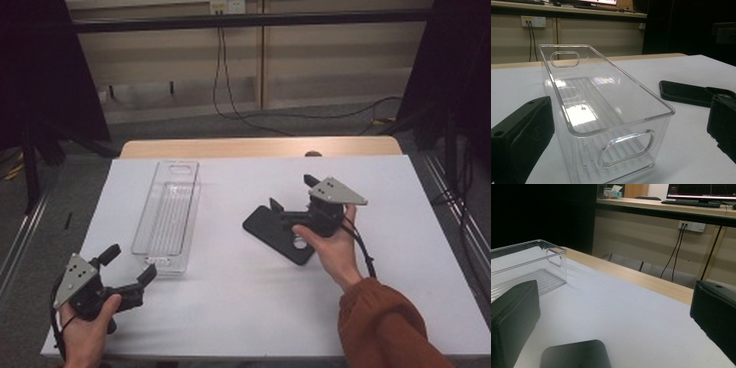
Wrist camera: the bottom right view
A straight line from the surface at x=514, y=260 to the surface at x=638, y=220 would be 49.8 in long.
The picture puts the bin @ x=495, y=284 at a depth of 9.0 in.
The camera is separated from the surface at x=636, y=259 by 62.7 in.
The surface at x=514, y=260 sits 12.8 in from the camera.
The picture puts the surface at x=581, y=207 at a depth of 46.3 in.
